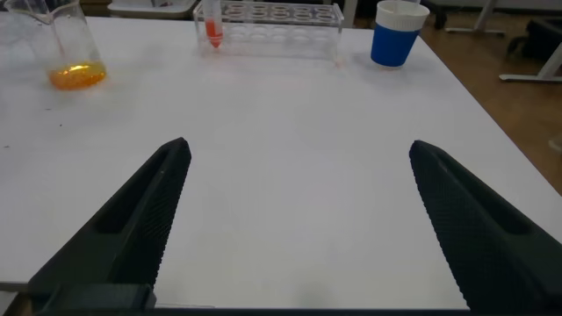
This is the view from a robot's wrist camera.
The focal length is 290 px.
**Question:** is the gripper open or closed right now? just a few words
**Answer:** it's open

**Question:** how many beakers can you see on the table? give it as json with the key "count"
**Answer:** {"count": 1}

**Question:** Camera distance of the blue-and-white paper cup located at (395, 33)?
**Answer:** 44.3 centimetres

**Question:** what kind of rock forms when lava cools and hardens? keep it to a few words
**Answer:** igneous rock

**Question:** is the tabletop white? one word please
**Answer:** yes

